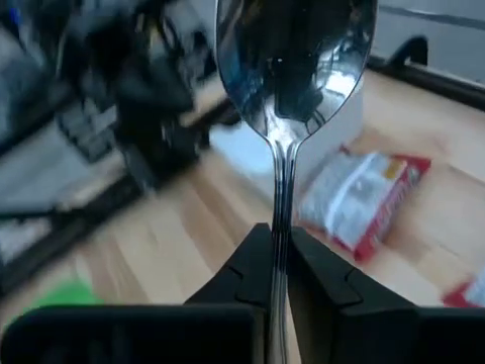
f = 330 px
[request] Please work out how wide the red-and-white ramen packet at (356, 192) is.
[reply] 10.3cm
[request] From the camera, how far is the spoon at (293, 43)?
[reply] 8.2cm
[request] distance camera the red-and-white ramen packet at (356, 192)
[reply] 36.9cm
